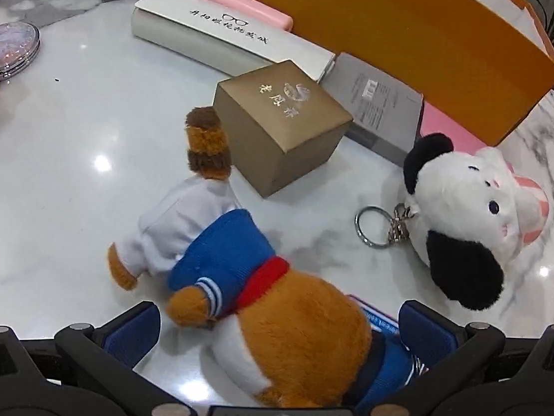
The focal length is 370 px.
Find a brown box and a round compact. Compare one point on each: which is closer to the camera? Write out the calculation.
Brown box: at (283, 126), depth ≈ 19.7 cm
Round compact: at (17, 41), depth ≈ 22.2 cm
Compare the depths: 19.7 < 22.2
Closer: brown box
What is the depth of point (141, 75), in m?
0.250
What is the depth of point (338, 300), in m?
0.141
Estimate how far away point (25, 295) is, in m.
0.155
